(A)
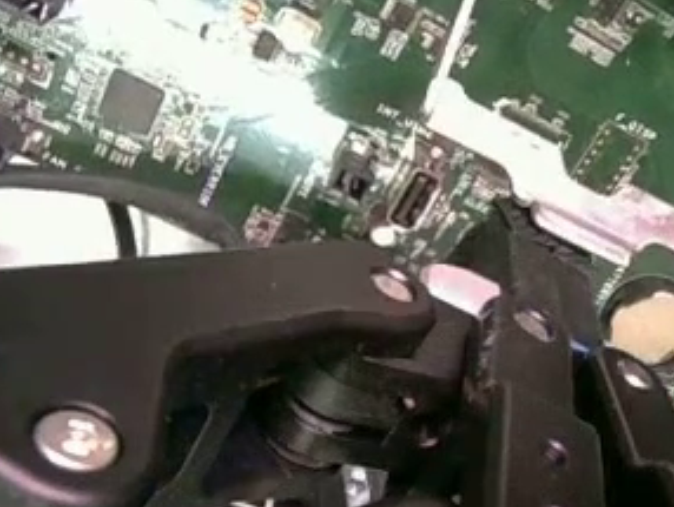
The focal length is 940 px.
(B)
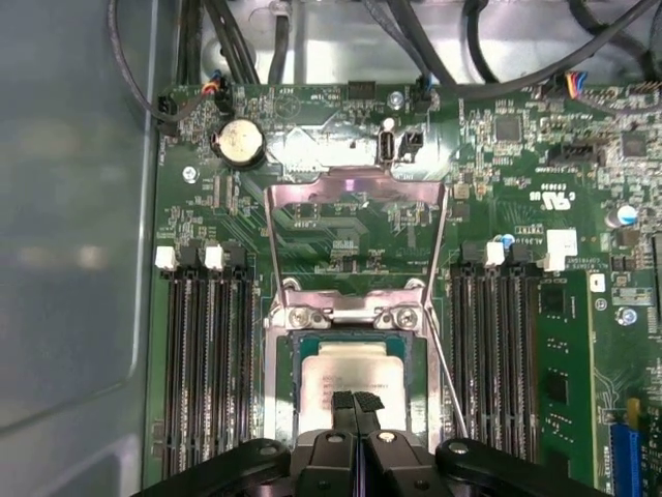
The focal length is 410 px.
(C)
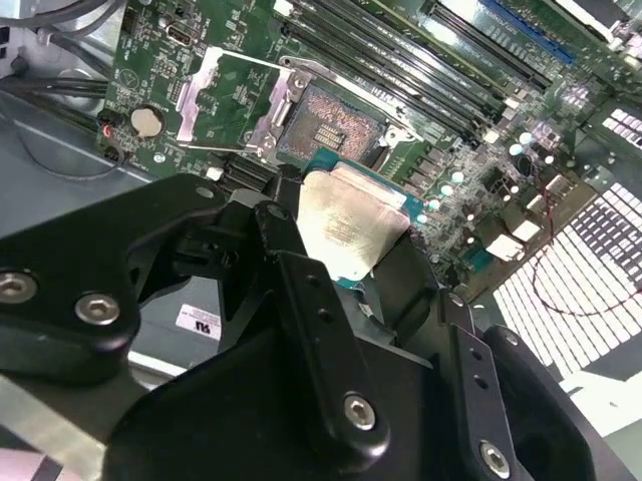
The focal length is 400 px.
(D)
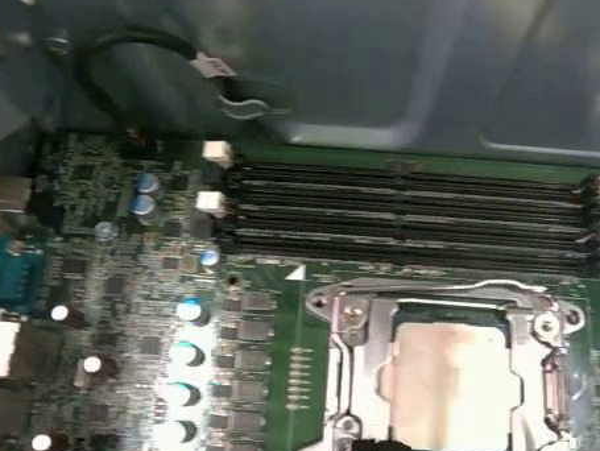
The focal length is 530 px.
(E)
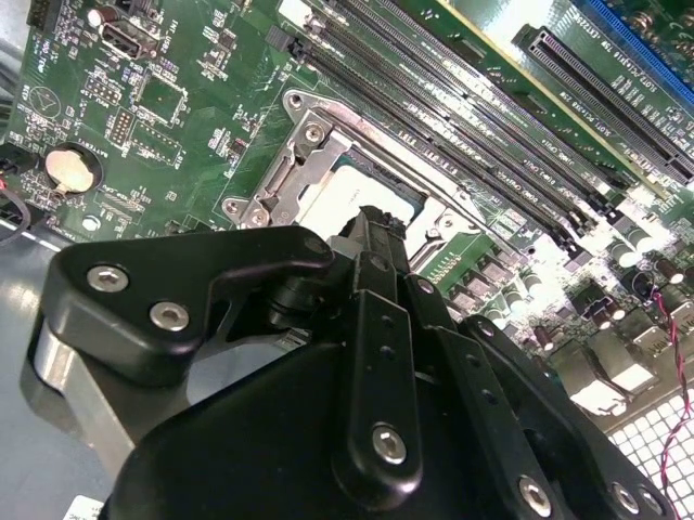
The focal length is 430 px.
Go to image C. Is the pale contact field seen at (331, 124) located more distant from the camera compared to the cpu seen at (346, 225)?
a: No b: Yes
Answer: b
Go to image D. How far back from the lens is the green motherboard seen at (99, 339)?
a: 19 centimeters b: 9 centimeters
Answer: a
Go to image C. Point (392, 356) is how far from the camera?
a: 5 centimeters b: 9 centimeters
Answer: b
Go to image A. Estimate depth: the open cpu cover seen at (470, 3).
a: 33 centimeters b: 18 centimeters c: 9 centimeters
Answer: b
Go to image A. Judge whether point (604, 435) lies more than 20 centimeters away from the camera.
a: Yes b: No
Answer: b
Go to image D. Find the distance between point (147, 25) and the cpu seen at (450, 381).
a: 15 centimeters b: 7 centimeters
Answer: a
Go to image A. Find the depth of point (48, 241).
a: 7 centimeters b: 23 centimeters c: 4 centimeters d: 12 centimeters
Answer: b
